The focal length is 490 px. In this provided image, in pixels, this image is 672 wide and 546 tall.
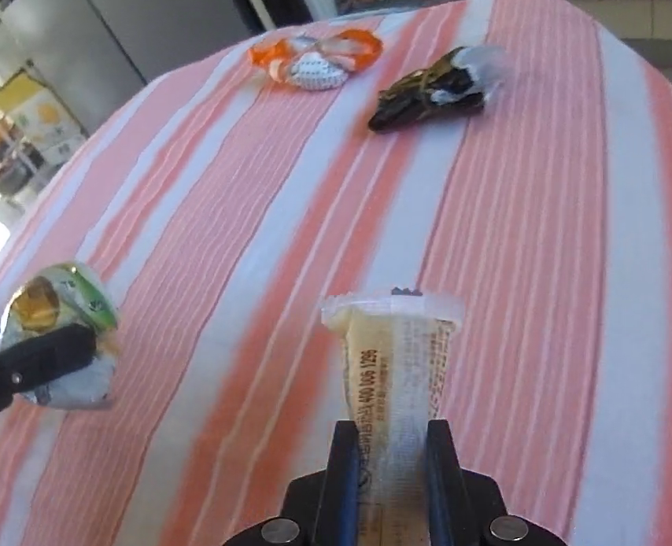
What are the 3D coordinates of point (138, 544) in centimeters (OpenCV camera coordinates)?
(-9.5, 12.2, 18.6)

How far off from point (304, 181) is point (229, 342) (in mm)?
111

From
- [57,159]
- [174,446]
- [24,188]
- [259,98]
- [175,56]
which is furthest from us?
[24,188]

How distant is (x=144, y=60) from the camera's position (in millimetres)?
1204

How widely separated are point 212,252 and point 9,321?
5.32 inches

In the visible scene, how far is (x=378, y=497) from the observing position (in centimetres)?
9.6

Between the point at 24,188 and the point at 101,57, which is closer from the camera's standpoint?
the point at 101,57

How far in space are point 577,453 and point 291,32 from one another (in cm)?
46.7

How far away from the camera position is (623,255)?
6.85 inches

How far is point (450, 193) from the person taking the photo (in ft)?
0.780

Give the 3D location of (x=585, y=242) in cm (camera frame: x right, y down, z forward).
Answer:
(10.5, -1.4, 18.6)

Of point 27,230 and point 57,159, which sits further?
point 57,159

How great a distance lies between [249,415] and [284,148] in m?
0.188

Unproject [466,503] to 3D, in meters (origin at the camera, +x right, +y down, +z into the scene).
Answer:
(0.022, 0.039, 0.074)

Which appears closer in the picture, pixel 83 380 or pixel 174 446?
pixel 83 380

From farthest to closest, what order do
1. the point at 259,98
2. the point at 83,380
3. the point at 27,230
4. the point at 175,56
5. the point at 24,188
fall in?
1. the point at 24,188
2. the point at 175,56
3. the point at 27,230
4. the point at 259,98
5. the point at 83,380

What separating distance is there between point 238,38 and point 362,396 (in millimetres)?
1175

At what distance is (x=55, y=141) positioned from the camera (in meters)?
1.667

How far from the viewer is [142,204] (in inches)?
14.19

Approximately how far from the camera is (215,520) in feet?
0.592

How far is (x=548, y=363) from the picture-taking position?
0.537 feet

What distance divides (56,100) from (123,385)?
1674mm

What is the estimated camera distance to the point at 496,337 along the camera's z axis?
0.180m
